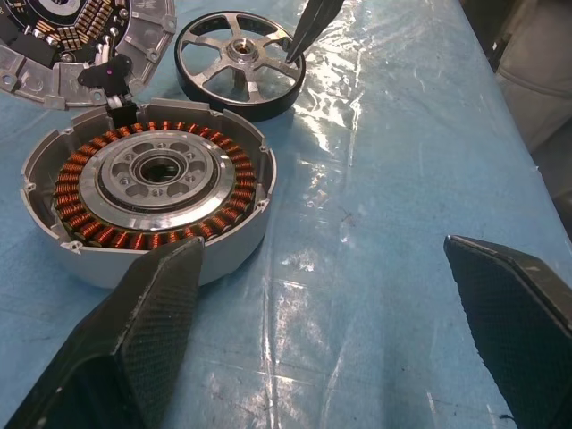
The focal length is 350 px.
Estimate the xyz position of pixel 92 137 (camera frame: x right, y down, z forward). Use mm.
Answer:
(-83, -34, 149)

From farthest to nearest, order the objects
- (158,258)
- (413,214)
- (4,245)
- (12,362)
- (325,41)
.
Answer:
(325,41), (413,214), (4,245), (12,362), (158,258)

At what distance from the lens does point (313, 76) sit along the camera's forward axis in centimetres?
26.7

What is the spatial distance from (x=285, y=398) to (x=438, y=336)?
0.068m

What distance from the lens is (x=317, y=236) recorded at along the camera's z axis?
169 millimetres

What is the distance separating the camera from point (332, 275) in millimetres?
156

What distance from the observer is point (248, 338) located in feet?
0.436

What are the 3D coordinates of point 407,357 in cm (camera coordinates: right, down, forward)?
(4.7, 5.6, 13.6)

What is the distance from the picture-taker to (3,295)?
13.1 centimetres

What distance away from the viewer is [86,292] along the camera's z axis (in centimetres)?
13.7

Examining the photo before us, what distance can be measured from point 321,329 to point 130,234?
80 millimetres

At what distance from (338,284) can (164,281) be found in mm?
94

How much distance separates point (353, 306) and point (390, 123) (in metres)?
0.145

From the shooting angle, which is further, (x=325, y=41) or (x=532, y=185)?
(x=325, y=41)

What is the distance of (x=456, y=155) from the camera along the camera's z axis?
0.229m

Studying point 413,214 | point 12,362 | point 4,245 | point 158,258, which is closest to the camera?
point 158,258

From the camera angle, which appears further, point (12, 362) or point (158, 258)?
point (12, 362)

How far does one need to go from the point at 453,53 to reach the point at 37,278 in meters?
0.377

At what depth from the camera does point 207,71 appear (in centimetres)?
21.1

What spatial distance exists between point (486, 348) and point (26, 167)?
0.506 feet

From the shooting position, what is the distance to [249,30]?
24.0cm

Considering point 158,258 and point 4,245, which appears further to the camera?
point 4,245

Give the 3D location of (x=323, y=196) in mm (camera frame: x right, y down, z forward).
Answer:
(20, -10, 188)
